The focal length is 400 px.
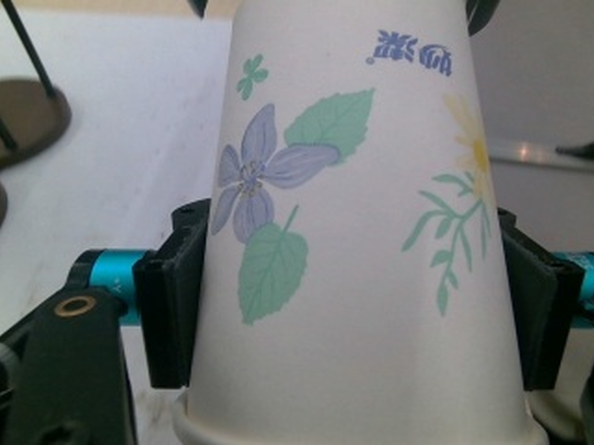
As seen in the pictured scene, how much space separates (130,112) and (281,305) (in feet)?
1.056

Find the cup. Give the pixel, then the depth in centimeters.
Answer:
(355,230), 6.8 centimeters

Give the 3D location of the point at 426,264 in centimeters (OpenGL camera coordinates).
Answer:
(2.2, -0.7, -6.7)

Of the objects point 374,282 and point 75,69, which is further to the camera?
point 75,69

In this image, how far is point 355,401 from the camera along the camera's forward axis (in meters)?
0.062

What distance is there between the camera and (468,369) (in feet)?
0.209

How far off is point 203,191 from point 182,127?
0.255ft

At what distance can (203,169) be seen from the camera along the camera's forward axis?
298mm

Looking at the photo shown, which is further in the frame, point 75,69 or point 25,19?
point 25,19

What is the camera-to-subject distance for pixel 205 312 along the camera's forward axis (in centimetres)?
7.7

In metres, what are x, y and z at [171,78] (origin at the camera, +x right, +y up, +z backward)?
(-0.116, 0.133, -0.371)

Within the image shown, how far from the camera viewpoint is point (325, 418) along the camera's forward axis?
6.2cm

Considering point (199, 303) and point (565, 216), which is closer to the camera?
point (199, 303)

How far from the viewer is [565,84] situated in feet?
5.143

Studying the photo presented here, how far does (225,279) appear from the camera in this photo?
2.94 inches

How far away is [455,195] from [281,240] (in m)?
0.032

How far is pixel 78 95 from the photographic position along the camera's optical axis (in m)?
0.351

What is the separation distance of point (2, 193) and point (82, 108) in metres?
0.107
